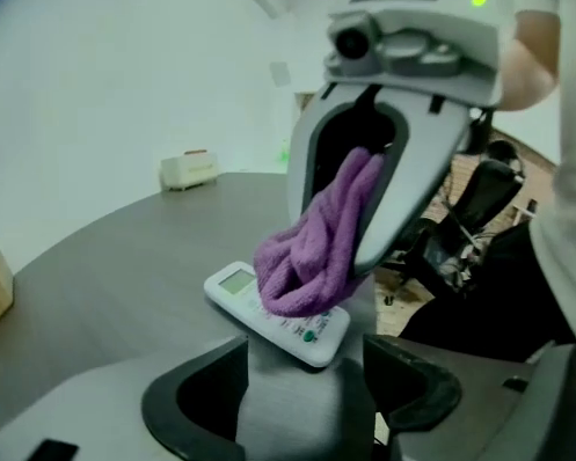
The distance between the camera and the bunched purple cloth at (316, 244) comes out to 9 centimetres.
When pixel (301, 203) and pixel (177, 305) are compared by camera distance, the farther is pixel (177, 305).
Pixel (256, 302) is at a depth of 13 centimetres.
The distance from the camera to pixel (219, 360) is 4 centimetres.
The range from the camera to pixel (195, 283) is 18 centimetres.
The estimated distance from the bunched purple cloth at (316, 244) to pixel (219, 360) is 7 centimetres.
Looking through the camera, pixel (269, 143) is about 134 centimetres away.
